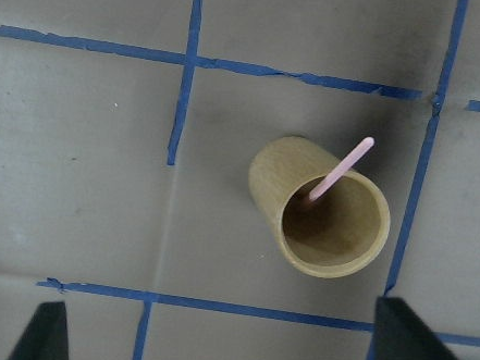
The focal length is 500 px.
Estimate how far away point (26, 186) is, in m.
0.48
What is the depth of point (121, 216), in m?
0.49
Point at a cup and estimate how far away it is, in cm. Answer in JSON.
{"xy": [329, 238], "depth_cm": 41.7}
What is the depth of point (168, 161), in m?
0.48
